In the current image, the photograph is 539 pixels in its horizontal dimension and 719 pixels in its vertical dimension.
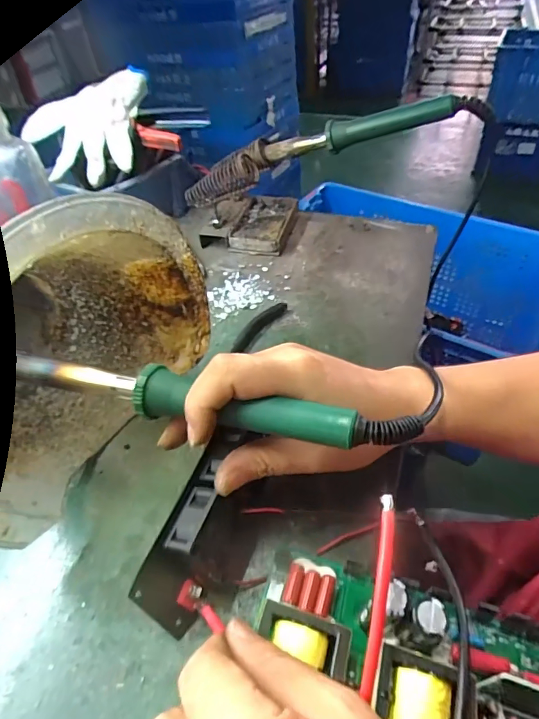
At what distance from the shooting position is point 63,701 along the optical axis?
0.231 metres

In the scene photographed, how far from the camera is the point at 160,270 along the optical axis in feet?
1.055

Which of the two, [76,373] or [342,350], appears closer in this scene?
[76,373]

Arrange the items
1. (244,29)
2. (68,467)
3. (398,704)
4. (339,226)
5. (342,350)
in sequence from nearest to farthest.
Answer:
(398,704)
(68,467)
(342,350)
(339,226)
(244,29)

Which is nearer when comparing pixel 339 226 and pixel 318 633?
pixel 318 633

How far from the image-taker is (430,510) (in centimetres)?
49.2

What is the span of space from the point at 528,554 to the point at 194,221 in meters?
0.550

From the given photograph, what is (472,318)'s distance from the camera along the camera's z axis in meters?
1.066

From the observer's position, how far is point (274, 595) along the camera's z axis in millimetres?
252

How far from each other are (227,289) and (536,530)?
15.07 inches

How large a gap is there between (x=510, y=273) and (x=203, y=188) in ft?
2.503

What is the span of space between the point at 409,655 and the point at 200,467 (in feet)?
0.486

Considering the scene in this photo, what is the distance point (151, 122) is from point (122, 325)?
1.049 ft

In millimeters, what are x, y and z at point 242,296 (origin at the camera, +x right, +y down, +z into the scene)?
(-29, -69, 473)

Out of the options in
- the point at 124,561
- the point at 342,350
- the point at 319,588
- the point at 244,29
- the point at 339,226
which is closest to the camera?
the point at 319,588

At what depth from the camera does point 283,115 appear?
5.186ft

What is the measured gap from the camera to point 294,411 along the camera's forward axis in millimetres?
233

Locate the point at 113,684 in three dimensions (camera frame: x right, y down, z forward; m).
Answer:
(-0.084, 0.176, 0.236)

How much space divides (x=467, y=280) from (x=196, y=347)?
2.747 feet

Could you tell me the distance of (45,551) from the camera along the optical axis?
290 millimetres

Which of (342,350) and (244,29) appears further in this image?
(244,29)

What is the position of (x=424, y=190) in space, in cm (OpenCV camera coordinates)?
(90.7, -98.6, 255.0)

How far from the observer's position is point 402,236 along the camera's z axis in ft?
1.795
